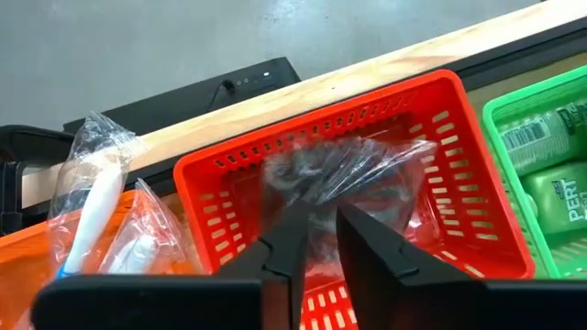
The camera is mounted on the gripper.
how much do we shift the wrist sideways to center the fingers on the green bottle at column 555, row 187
Best guess: 5.7 in right.
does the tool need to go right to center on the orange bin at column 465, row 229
yes
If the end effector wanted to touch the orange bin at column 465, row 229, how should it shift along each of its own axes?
You'd move 3.4 in right, 1.4 in down and 2.0 in forward.
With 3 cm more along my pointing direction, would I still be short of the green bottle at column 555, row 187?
yes
